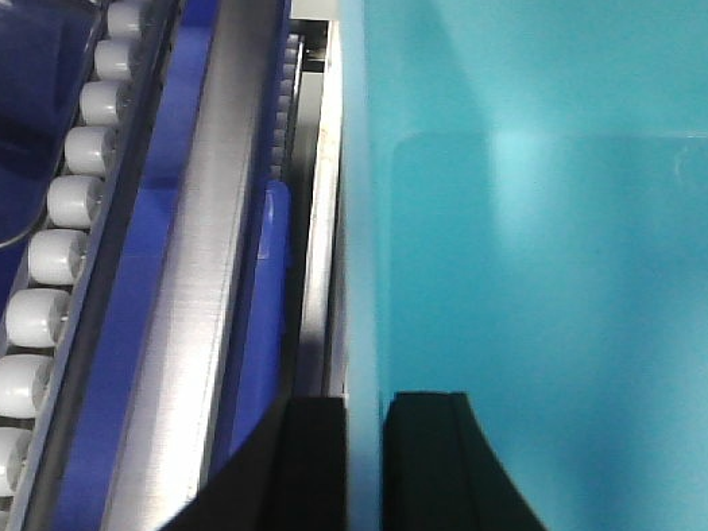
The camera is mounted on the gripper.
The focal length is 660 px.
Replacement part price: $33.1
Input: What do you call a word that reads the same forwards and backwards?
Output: A palindrome
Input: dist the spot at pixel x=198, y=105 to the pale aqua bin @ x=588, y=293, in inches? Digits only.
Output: 10.0
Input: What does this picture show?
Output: It is a close view of the inside and rim of a turquoise container, with a row of white rollers and metal rails on blue framework to its left.
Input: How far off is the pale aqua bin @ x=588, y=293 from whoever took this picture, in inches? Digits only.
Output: 8.0
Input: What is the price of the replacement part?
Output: $33.1
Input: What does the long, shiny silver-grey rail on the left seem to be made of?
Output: Metal
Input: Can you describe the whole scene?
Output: A smooth turquoise container fills the right side, its lighter rim running from top to bottom near the middle. On the left are a shiny metal rail, blue surfaces and a line of white rollers. A dark shape, probably part of the gripper, pokes in at the bottom.
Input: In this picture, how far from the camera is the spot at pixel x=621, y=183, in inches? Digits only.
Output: 8.4
